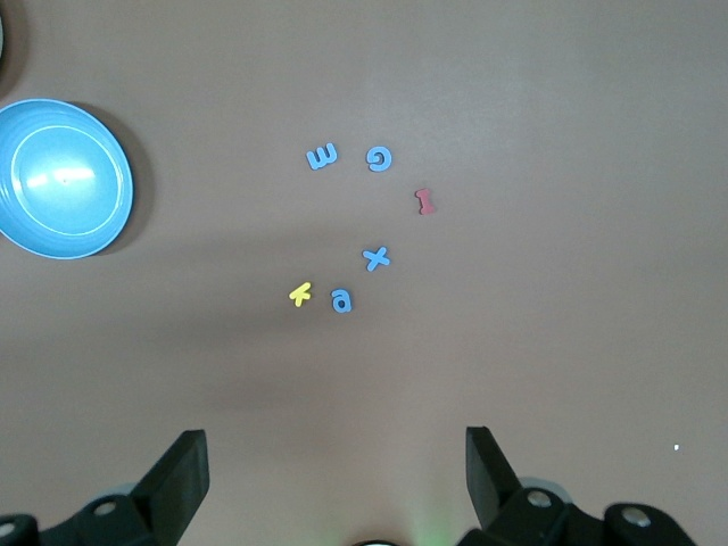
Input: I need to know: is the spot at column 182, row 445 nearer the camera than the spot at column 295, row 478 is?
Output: Yes
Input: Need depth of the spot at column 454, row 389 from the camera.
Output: I'd say 64.4 cm.
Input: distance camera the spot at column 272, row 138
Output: 56.4 cm.
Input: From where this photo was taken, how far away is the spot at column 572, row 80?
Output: Looks like 54.9 cm.
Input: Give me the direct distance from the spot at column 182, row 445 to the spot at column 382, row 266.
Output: Roughly 47.7 cm.
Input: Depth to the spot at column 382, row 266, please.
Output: It's roughly 60.1 cm from the lens.
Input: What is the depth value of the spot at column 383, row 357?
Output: Somewhere near 63.1 cm.
